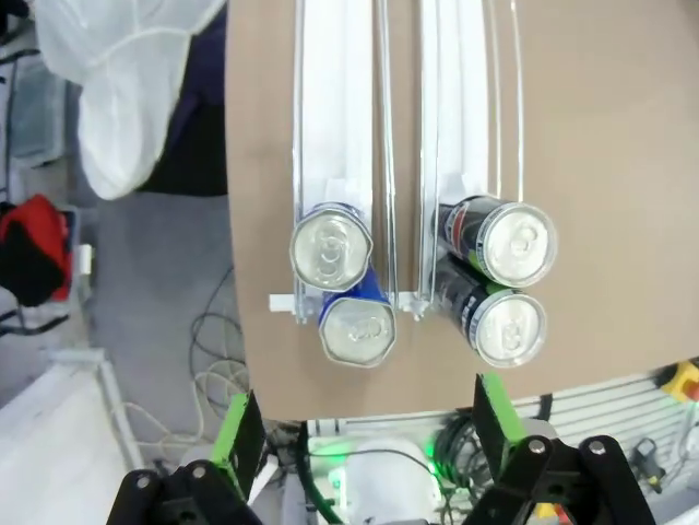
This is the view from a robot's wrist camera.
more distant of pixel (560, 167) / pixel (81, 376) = pixel (81, 376)
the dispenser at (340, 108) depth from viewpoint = 0.347 m
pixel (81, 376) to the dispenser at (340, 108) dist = 1.544 m
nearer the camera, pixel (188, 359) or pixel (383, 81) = pixel (383, 81)
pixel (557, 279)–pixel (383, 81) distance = 0.282 m
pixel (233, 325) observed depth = 1.365 m
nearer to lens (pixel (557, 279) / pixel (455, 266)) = pixel (455, 266)
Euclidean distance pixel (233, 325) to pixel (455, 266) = 1.170 m
